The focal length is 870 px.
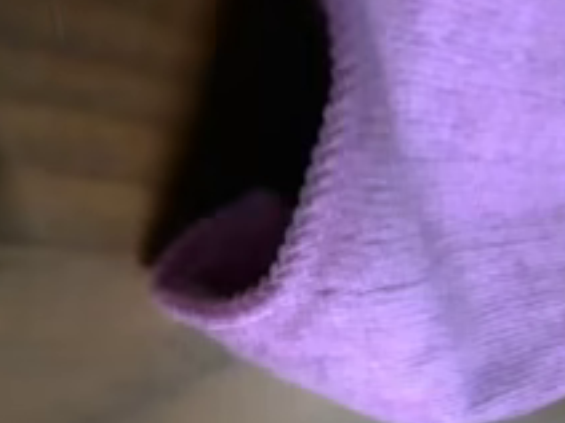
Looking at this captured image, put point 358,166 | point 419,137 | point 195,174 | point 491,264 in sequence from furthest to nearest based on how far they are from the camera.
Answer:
1. point 491,264
2. point 419,137
3. point 195,174
4. point 358,166

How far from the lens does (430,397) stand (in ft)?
0.568

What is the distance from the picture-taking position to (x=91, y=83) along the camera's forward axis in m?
0.122

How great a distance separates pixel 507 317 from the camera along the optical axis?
8.16 inches

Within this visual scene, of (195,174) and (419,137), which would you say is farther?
(419,137)

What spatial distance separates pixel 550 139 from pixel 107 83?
122 millimetres

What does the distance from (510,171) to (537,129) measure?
0.47 inches

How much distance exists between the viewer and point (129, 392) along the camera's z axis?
149 mm

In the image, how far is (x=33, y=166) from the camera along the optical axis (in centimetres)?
12.1

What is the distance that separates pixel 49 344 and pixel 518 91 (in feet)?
0.365

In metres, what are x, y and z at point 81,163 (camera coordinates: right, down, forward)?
(-0.028, -0.007, 0.126)

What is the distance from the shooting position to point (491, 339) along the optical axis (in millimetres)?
202

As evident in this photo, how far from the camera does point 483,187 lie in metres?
0.195

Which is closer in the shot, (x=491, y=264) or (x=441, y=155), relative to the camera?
(x=441, y=155)

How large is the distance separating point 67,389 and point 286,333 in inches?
1.48

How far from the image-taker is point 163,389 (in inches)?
6.11

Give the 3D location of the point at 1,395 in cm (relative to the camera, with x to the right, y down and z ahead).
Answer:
(-4.0, 2.7, 13.2)

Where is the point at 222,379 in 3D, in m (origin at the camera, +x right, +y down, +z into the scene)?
(-0.011, 0.031, 0.165)

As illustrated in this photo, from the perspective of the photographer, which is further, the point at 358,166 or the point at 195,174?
the point at 195,174

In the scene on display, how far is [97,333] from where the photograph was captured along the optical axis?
0.140 metres

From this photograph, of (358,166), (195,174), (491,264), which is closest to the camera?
(358,166)

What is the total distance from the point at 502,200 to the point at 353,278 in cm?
9.2

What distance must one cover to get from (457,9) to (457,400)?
83 mm
